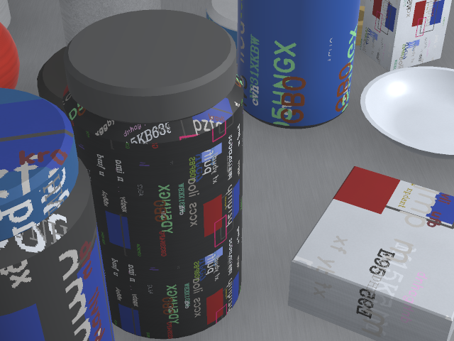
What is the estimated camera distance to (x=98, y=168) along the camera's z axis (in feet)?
0.902

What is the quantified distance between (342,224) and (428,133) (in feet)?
0.443

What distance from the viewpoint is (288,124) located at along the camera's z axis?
45.9cm

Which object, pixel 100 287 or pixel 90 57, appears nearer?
pixel 100 287

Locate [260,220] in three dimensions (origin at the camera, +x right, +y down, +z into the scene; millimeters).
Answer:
(18, 27, 398)

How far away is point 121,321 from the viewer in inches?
12.91

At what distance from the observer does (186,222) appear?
0.942ft

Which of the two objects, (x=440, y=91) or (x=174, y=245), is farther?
(x=440, y=91)

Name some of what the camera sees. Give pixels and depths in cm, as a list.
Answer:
- jar (162, 165): 26.7 cm

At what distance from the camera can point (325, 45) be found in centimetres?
42.8

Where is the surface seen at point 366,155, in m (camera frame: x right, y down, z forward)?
(0.084, -0.009, 0.443)

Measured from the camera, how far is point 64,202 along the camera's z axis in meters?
0.203

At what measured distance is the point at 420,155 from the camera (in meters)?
0.443

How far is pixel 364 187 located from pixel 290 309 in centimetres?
7.3

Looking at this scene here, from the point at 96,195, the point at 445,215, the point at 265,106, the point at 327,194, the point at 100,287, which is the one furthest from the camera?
the point at 265,106

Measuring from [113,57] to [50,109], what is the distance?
0.207 ft

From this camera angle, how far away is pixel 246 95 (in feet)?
1.529
